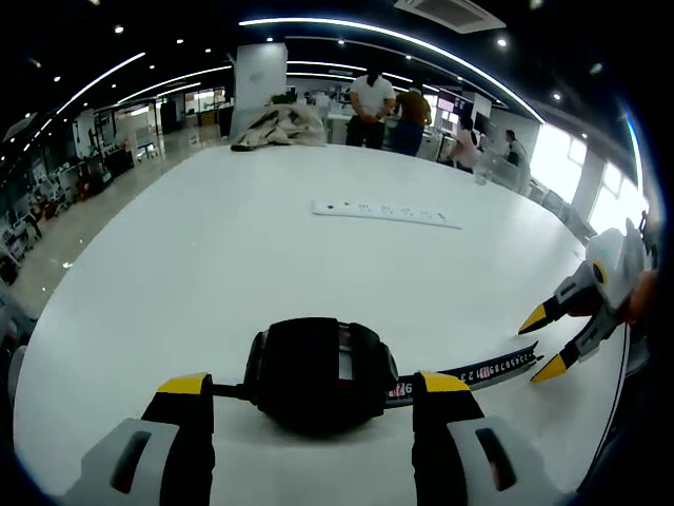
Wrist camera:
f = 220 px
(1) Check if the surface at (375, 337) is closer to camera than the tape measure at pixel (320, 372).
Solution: No.
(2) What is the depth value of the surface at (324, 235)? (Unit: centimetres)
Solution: Around 31.0 cm.
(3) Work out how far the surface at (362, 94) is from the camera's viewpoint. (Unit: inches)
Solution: Around 71.4 in.
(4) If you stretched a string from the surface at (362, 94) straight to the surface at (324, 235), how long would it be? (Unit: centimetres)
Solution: Around 236.7 cm.
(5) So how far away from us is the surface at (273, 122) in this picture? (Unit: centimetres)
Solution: Around 82.5 cm.
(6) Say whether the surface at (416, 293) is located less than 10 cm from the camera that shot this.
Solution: No.
